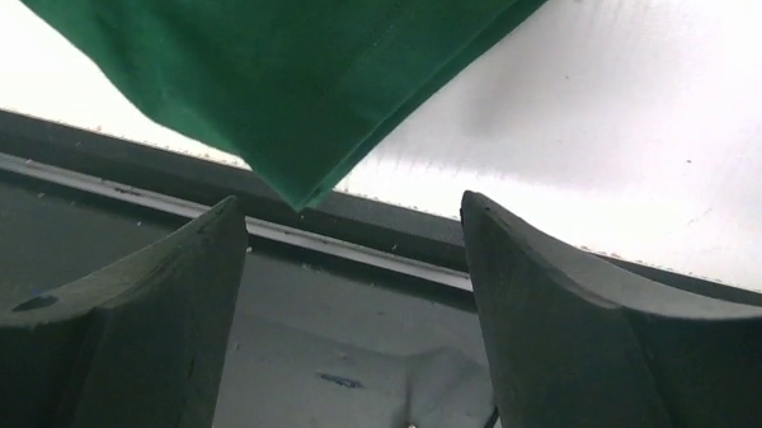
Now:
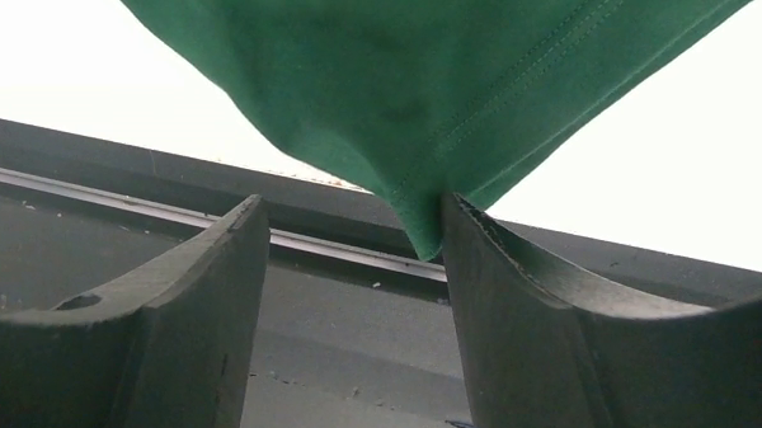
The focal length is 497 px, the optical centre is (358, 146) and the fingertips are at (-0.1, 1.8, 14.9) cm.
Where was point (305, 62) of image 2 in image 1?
[165, 37]
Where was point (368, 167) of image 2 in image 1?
[229, 134]
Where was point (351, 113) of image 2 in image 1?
[207, 85]
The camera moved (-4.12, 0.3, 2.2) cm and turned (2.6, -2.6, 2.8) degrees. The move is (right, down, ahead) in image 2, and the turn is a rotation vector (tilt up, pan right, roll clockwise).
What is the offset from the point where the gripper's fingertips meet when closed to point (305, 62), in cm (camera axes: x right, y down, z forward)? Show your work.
In image 1: (165, 37)
Lens distortion: small
Without the rotation = (165, 37) rotated by (-2.6, 2.6, -2.8) degrees = (188, 71)
Shift in x = 188 - 305 = -117 px
Pixels from centre = 188 - 358 = -170 px
Depth = (focal length * move right - pixels from centre * move ahead) / shift = (497 * (-4.12) - (-170) * 2.2) / (-117) = (-2047.64 - (-374)) / (-117) = -1673.64 / (-117) = 14.3 cm
Right of the camera = (x - centre x) * depth / focal length = (305 - 358) * 14.3 / 497 = -1.5 cm
Down from the camera = (y - centre y) * depth / focal length = (62 - 146) * 14.3 / 497 = -2.4 cm
Offset = (right, down, depth) - fingertips = (-1.5, -2.4, 14.3) - (-0.1, 1.8, 14.9) = (-1.4, -4.2, -0.6) cm
Would closing now pinch that exact spot? no
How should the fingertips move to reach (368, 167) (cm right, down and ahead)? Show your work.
In image 1: (229, 134)
Lens distortion: small
Without the rotation = (229, 134) rotated by (-2.6, 2.6, -2.8) degrees = (253, 162)
Shift in x = 253 - 368 = -115 px
Pixels from centre = 253 - 358 = -105 px
Depth = (focal length * move right - pixels from centre * move ahead) / shift = (497 * (-4.12) - (-105) * 2.2) / (-115) = (-2047.64 - (-231)) / (-115) = -1816.64 / (-115) = 15.8 cm
Right of the camera = (x - centre x) * depth / focal length = (368 - 358) * 15.8 / 497 = 0.3 cm
Down from the camera = (y - centre y) * depth / focal length = (167 - 146) * 15.8 / 497 = 0.7 cm
Offset = (right, down, depth) - fingertips = (0.3, 0.7, 15.8) - (-0.1, 1.8, 14.9) = (0.4, -1.1, 0.9) cm
Would closing now pinch that exact spot? maybe
